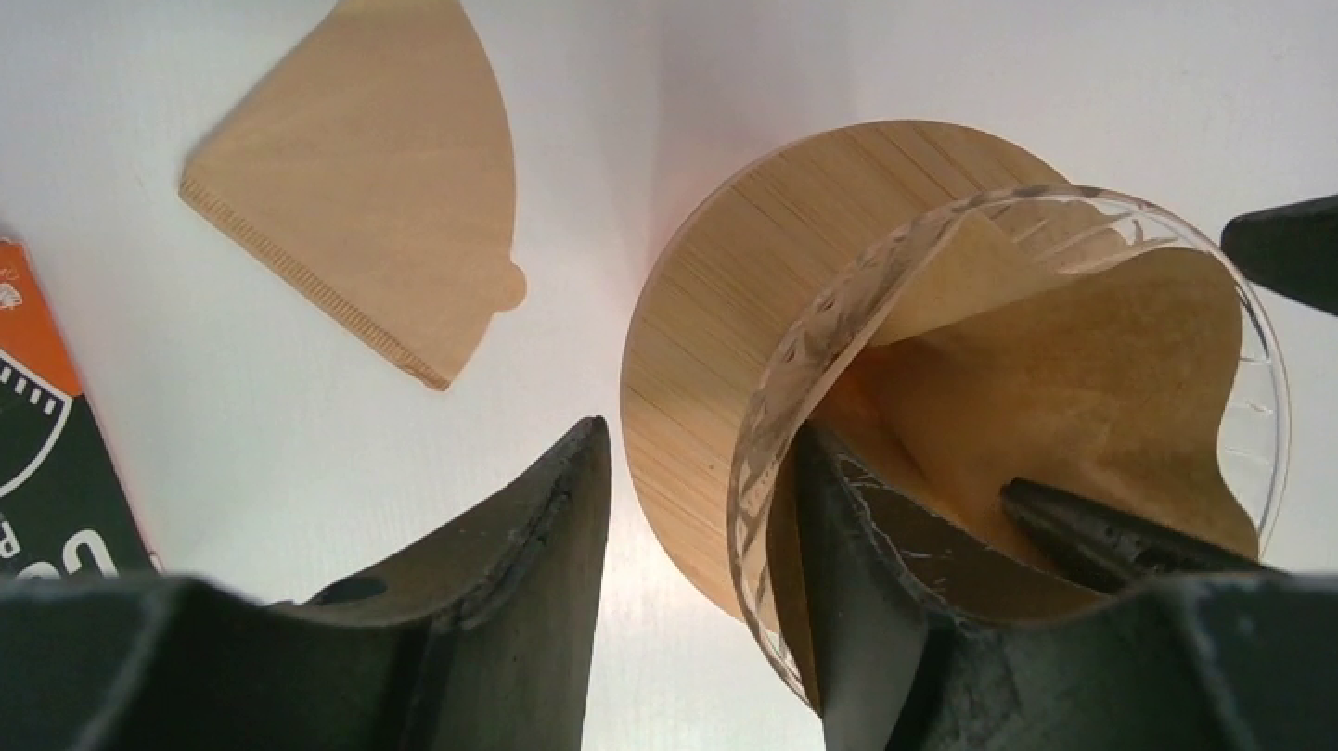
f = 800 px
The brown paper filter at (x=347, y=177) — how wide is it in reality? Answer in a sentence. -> Edge to edge, the brown paper filter at (x=347, y=177) spans 100 millimeters.
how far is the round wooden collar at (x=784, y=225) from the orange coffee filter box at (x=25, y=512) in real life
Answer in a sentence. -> The Euclidean distance from the orange coffee filter box at (x=25, y=512) to the round wooden collar at (x=784, y=225) measures 250 millimeters.
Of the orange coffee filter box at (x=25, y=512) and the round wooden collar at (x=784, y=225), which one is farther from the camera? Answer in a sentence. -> For the round wooden collar at (x=784, y=225) versus the orange coffee filter box at (x=25, y=512), the deeper object is the orange coffee filter box.
